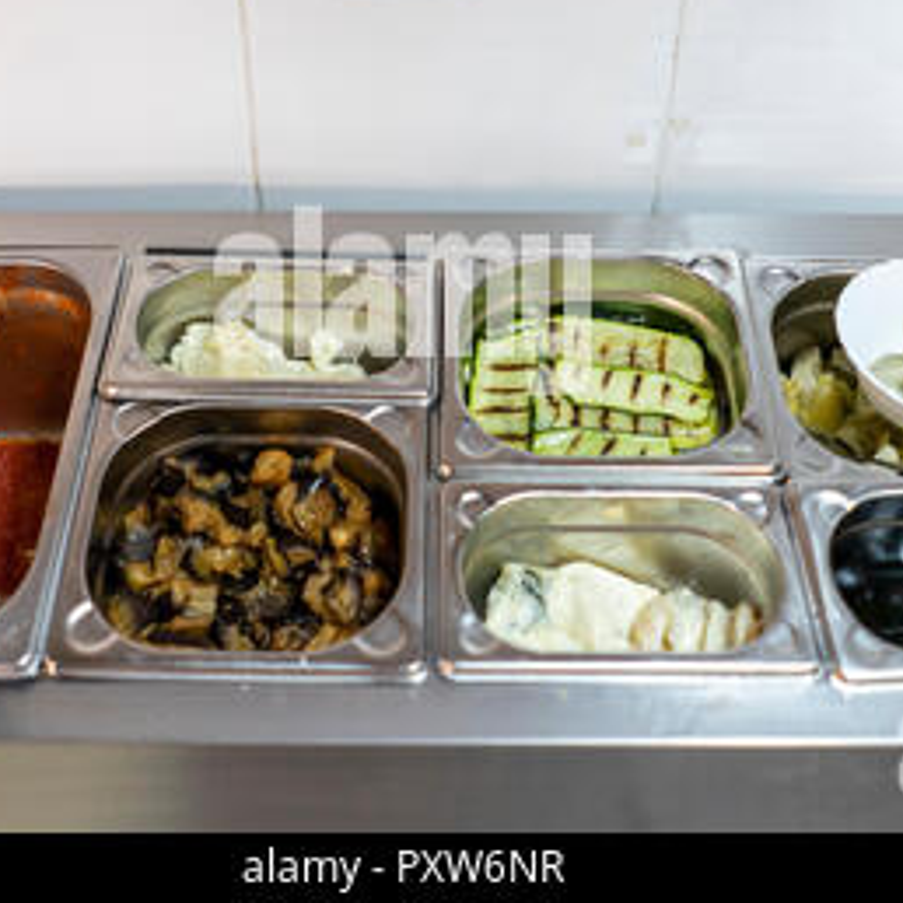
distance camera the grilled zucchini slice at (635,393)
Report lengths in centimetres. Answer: The camera is 91.0 cm from the grilled zucchini slice at (635,393).
